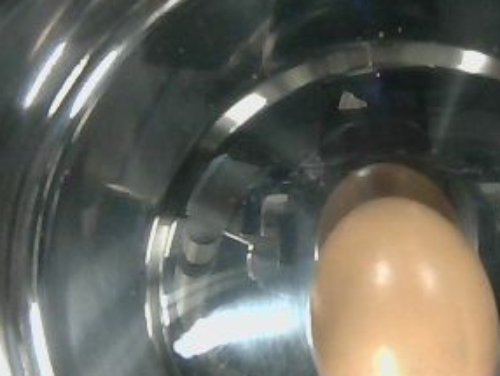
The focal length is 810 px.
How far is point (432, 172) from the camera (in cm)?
20.4
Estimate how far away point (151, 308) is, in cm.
19.8
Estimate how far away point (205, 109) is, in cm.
18.9
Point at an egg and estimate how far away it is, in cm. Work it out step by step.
Position in the image: (401, 292)
Edge pixels: (310, 325), (497, 325)
Apparent size = 497 - 310 = 187 px
Actual size ≈ 3.9 cm
Distance = focal length · actual size / apparent size = 810 · 3.9 / 187 = 16.9 cm
